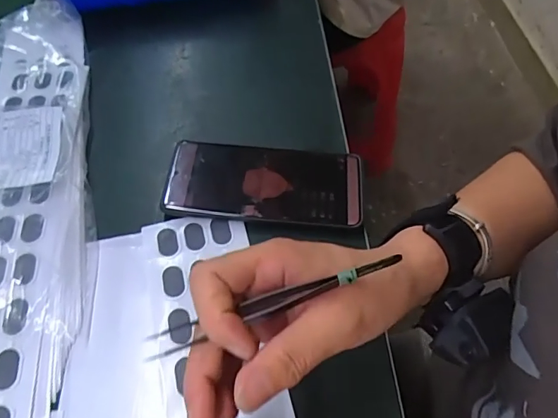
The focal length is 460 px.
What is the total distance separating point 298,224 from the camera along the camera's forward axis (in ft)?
1.200

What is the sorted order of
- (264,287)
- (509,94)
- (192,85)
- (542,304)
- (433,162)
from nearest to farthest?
(264,287), (542,304), (192,85), (433,162), (509,94)

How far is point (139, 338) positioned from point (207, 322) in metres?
0.136

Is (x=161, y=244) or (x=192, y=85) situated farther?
(x=192, y=85)

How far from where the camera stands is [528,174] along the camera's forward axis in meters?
0.345

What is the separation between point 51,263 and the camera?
0.327 metres

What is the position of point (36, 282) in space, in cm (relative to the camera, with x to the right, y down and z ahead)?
(-17.3, 5.2, 32.5)

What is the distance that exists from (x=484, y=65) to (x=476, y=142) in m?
0.371

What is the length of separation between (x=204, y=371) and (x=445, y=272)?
0.152 meters

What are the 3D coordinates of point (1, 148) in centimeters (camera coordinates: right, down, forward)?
(-23.1, -5.1, 37.3)

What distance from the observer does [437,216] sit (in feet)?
0.960

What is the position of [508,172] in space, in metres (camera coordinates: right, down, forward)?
(0.176, -0.029, 0.355)

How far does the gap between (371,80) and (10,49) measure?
1071mm

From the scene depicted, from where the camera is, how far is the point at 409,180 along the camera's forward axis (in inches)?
50.79

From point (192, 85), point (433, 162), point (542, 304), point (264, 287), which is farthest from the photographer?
point (433, 162)

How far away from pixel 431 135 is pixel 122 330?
1142 mm

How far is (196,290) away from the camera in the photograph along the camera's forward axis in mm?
213

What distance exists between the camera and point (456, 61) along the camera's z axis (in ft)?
4.911

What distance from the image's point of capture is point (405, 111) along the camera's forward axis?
128.4 centimetres

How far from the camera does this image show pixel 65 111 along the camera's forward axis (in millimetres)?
396

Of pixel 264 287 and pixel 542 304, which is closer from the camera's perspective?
pixel 264 287

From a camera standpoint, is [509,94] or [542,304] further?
[509,94]

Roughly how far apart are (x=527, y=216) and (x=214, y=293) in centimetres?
23.3
